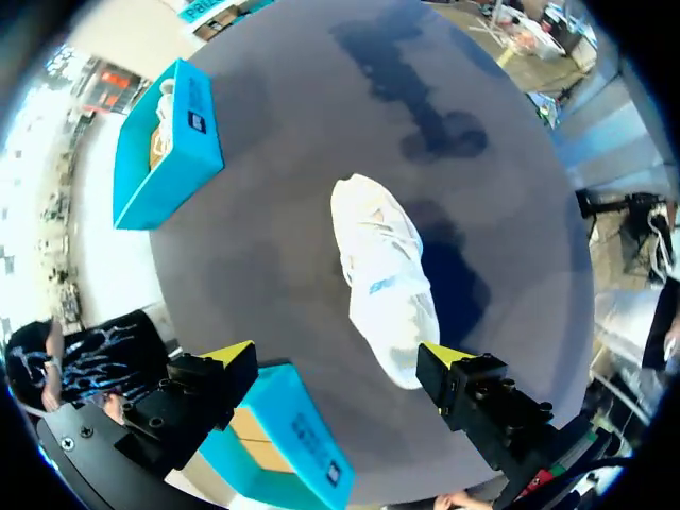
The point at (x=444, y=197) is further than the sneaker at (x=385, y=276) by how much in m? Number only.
0.124

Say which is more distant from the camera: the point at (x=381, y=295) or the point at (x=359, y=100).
point at (x=359, y=100)

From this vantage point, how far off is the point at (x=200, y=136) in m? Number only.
0.331

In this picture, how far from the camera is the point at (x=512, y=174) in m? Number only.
0.272

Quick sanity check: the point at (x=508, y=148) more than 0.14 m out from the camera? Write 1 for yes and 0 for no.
1

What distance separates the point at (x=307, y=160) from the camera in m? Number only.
0.352

